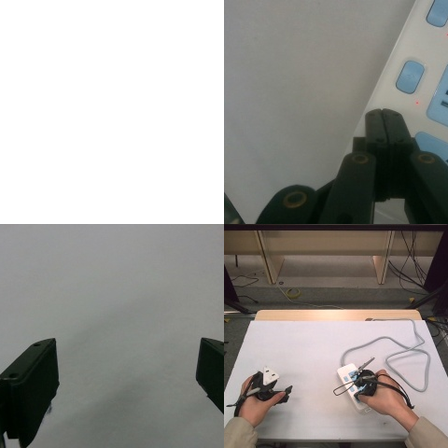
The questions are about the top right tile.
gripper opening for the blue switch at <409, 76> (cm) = 1.2
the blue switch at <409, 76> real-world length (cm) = 1.8
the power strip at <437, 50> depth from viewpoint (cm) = 11.2
